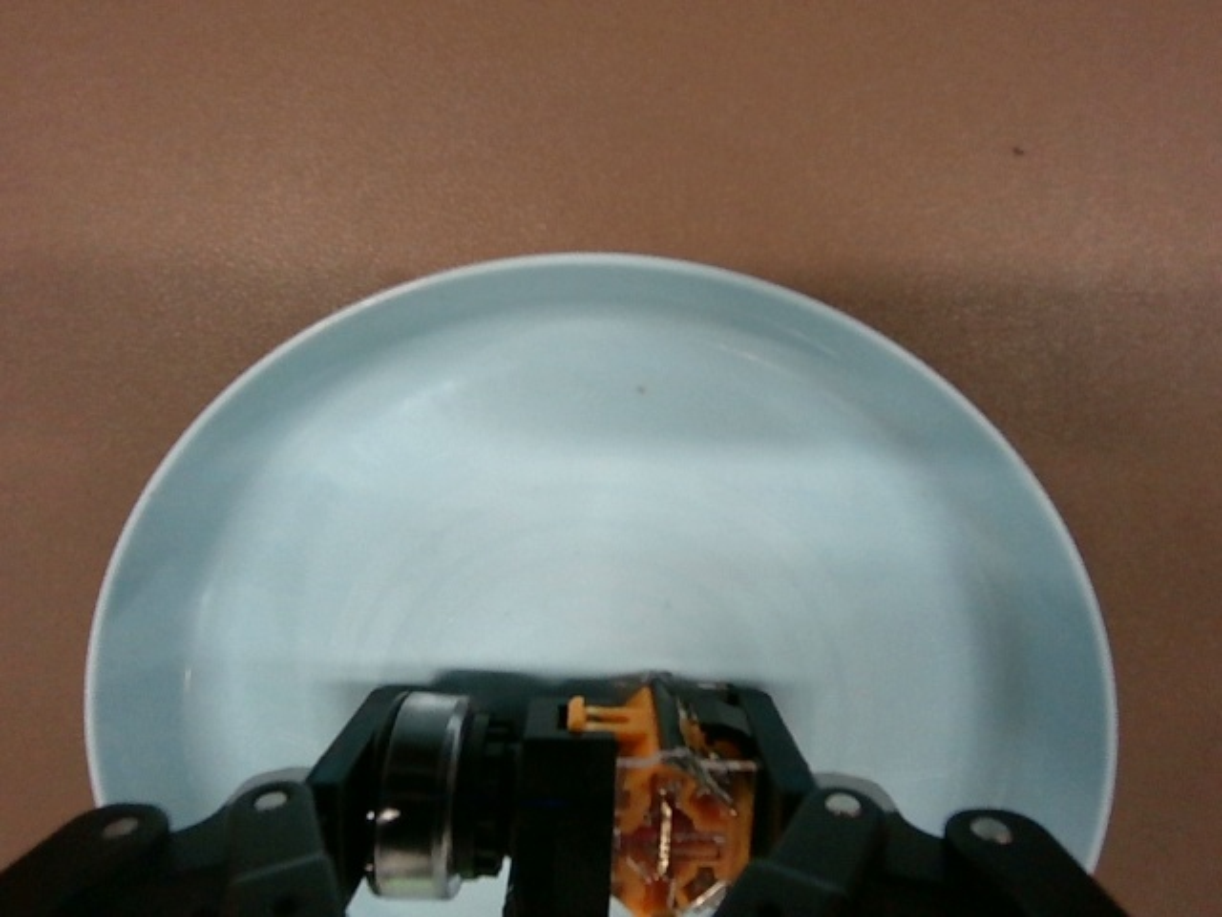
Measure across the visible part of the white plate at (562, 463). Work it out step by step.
True span ~ 16.8 cm
Edge pixels: (127, 527), (1081, 569)
Span in the image = sqrt((1081 - 127)**2 + (569 - 527)**2) = 955 px
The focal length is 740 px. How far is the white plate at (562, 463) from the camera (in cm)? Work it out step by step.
Distance = focal length * true span / span in the image = 740 * 16.8 / 955 = 13.0 cm
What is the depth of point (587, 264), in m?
0.123
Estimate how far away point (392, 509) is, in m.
0.143
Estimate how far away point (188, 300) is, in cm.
14.1
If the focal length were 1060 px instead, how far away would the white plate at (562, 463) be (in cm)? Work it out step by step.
Distance = focal length * true span / span in the image = 1060 * 16.8 / 955 = 18.6 cm
